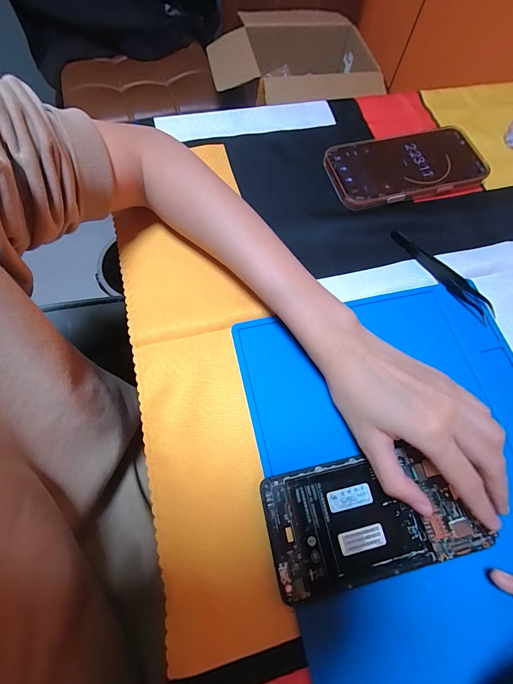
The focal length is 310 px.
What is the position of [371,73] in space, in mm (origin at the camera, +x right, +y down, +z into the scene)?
(253, -588, 686)

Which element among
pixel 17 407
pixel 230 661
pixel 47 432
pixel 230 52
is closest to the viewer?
pixel 230 661

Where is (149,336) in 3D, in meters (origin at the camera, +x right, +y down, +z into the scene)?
(-0.088, -0.004, 0.258)

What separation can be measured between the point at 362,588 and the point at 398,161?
38.1 centimetres

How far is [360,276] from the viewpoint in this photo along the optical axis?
291 millimetres

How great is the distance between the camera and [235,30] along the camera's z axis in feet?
2.448

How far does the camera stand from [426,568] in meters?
0.206

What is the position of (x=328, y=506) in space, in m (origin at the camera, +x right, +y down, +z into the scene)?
(0.049, 0.112, 0.213)

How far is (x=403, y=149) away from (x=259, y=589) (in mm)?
419

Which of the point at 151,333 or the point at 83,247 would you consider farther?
the point at 83,247

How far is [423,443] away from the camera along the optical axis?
0.185m

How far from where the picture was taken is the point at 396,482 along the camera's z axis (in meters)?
0.198

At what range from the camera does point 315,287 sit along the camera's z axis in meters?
0.240

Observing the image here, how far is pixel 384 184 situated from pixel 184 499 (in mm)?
339

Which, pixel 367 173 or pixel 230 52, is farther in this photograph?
pixel 230 52

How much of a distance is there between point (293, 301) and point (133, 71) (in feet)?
3.663

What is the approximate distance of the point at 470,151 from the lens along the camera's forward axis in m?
0.340

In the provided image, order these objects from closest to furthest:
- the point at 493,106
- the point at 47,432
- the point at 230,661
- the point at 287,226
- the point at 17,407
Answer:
the point at 230,661 < the point at 17,407 < the point at 47,432 < the point at 287,226 < the point at 493,106

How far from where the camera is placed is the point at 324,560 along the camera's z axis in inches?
7.93

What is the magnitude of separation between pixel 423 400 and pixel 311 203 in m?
0.226

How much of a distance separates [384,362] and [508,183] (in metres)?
0.301

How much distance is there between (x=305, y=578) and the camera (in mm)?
196
